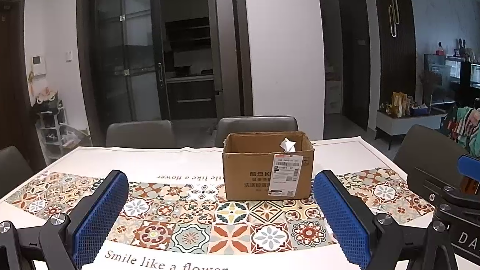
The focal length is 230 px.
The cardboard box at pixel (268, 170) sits 54.4 centimeters from the camera.
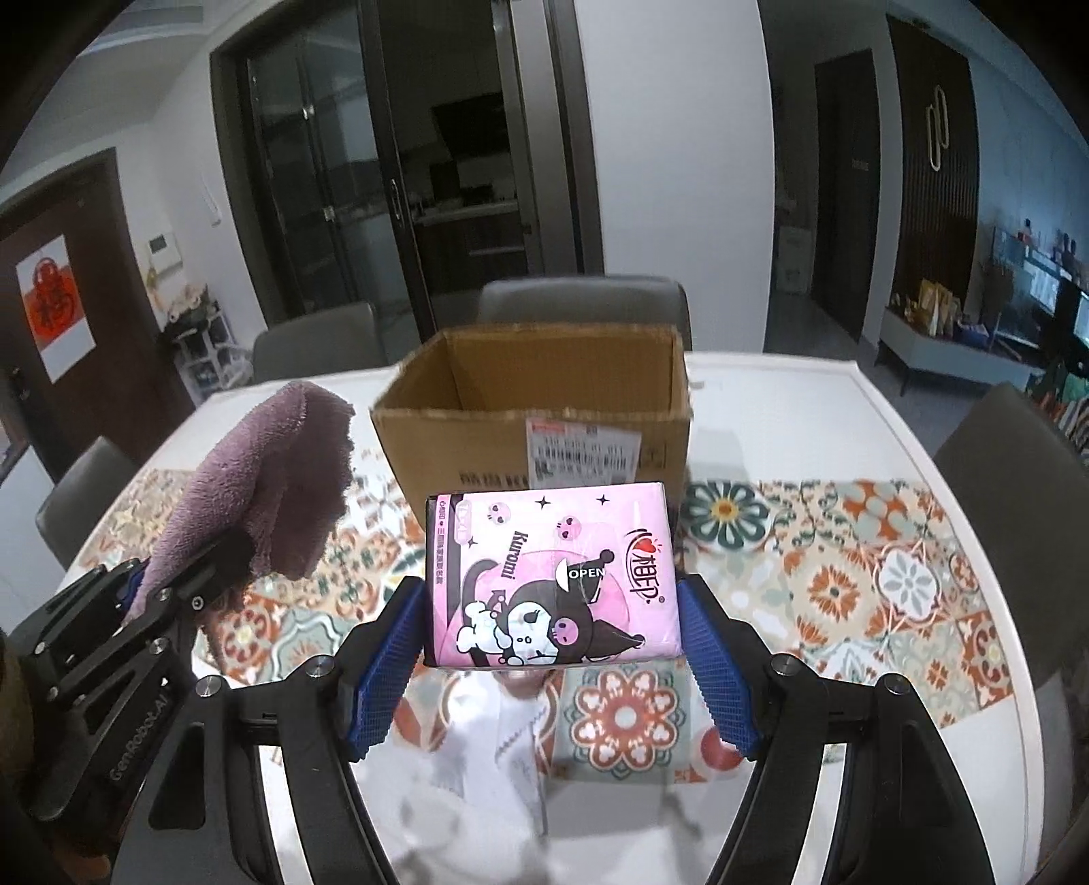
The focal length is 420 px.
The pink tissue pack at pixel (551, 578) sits 11.2 centimeters from the camera.
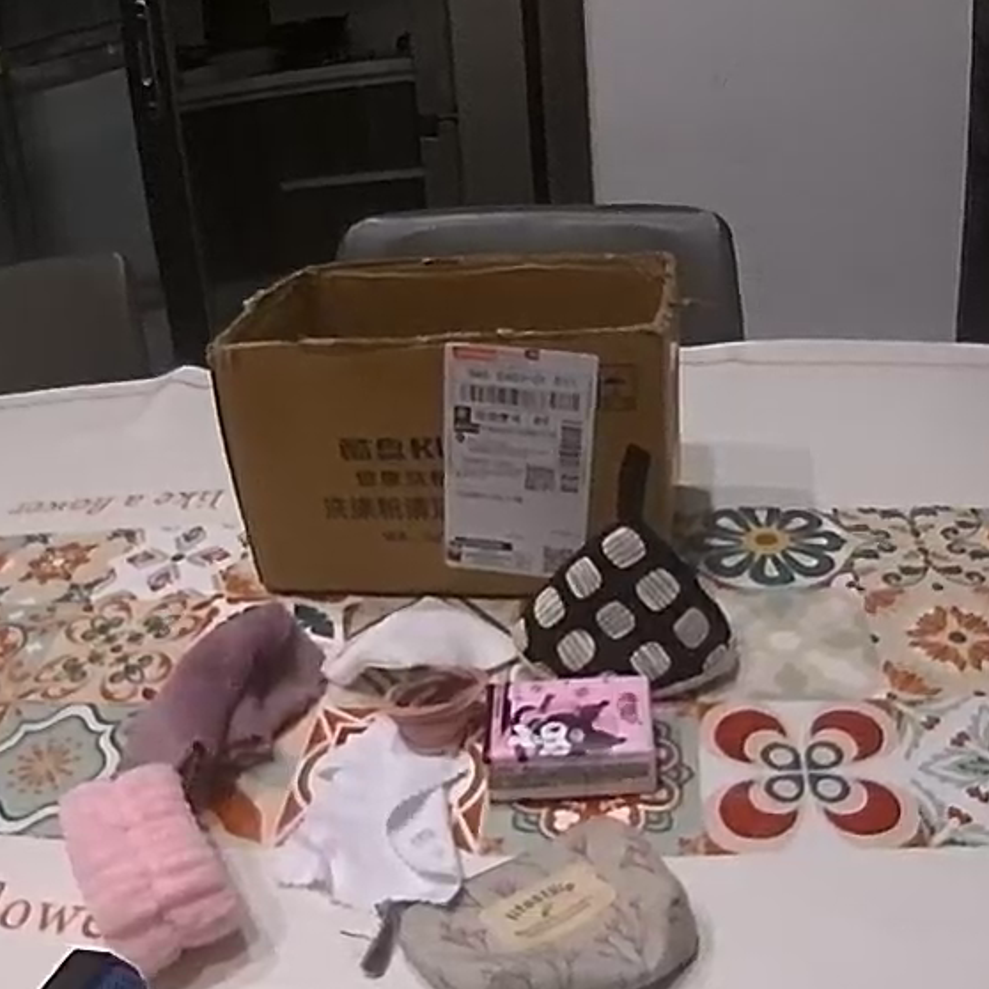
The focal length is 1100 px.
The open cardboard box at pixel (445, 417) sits 52.4 centimeters from the camera.
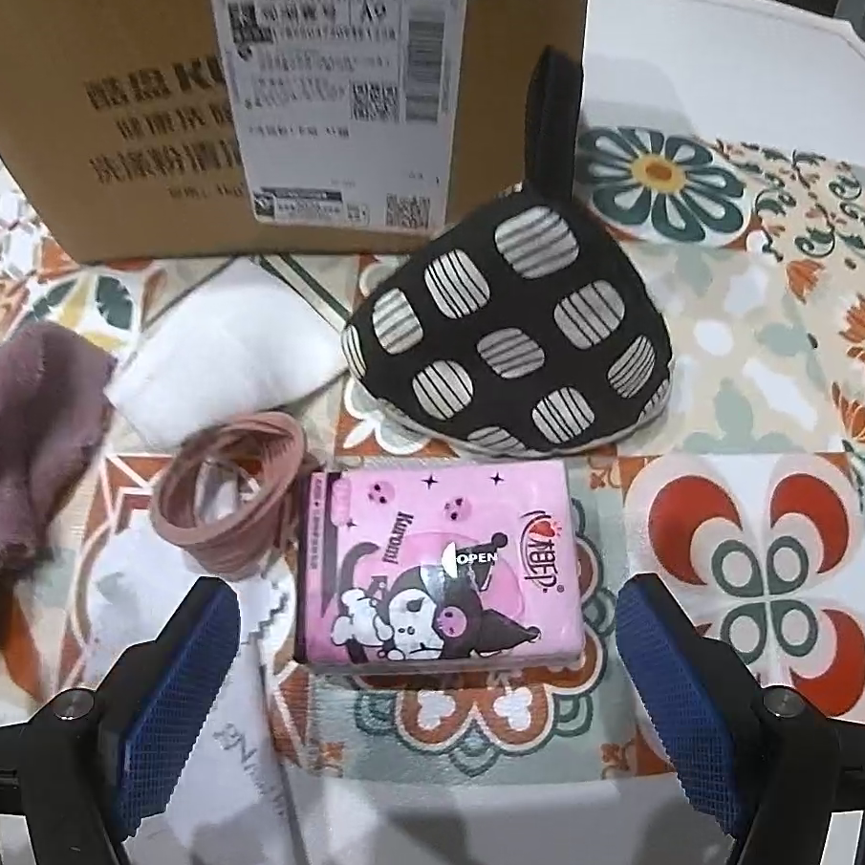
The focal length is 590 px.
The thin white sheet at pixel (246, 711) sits 14.6 centimeters from the camera.
